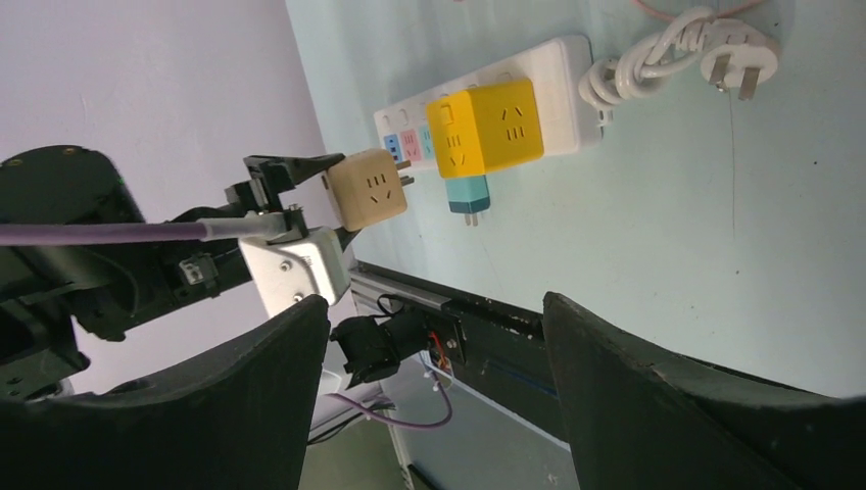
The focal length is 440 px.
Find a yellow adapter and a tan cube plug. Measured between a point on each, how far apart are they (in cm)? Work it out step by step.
Yellow adapter: pixel (485, 127), depth ≈ 30.0 cm
Tan cube plug: pixel (365, 183), depth ≈ 36.5 cm
Difference across the image ≈ 9.7 cm
Depth difference = 36.5 − 30.0 = 6.5 cm
Straight-line distance = √(difference across the image² + depth difference²) = √(9.7² + 6.5²) = 11.7 cm
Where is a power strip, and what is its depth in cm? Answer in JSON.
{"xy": [555, 63], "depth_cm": 29.7}
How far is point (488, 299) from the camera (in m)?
0.53
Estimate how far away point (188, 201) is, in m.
0.76
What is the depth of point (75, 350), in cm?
25.7
